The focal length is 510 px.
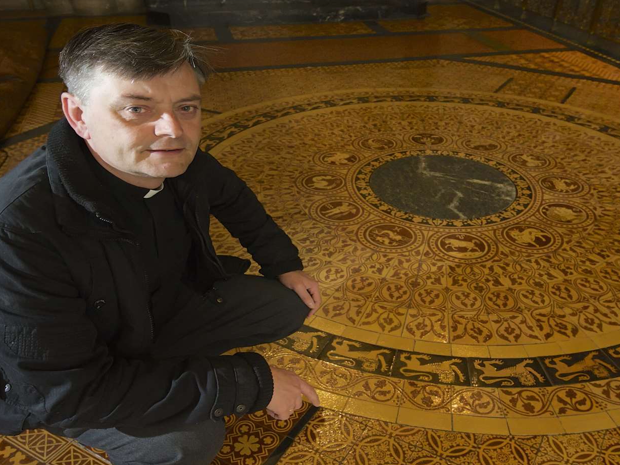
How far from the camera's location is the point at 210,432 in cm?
123

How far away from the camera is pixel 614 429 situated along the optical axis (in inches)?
63.1

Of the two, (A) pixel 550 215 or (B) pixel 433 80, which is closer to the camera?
(A) pixel 550 215

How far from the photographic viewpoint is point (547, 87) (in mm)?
4381

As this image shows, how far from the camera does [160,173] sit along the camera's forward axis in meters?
1.10

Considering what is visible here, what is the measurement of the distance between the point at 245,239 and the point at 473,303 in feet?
3.44

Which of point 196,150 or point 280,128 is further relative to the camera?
point 280,128

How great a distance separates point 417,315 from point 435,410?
464 millimetres

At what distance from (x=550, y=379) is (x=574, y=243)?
928 millimetres

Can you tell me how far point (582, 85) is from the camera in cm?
443

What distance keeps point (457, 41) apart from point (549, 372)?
4.81 metres

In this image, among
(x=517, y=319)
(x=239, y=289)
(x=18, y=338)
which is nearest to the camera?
(x=18, y=338)

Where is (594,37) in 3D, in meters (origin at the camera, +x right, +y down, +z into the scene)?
(3.30, -2.26, 5.78)

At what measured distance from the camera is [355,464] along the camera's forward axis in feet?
5.03

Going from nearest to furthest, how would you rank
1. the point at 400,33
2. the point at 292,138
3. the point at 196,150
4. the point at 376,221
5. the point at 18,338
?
1. the point at 18,338
2. the point at 196,150
3. the point at 376,221
4. the point at 292,138
5. the point at 400,33

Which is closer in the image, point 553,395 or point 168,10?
point 553,395

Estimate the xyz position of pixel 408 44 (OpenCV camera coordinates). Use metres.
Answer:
(1.09, -2.07, 5.59)

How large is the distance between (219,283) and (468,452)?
3.02 feet

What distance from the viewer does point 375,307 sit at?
212cm

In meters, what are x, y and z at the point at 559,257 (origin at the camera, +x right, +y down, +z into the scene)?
(1.18, 0.12, 2.36)

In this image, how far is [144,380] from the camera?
108 centimetres

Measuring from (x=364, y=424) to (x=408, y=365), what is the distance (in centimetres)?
31

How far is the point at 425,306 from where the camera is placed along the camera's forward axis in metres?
2.12
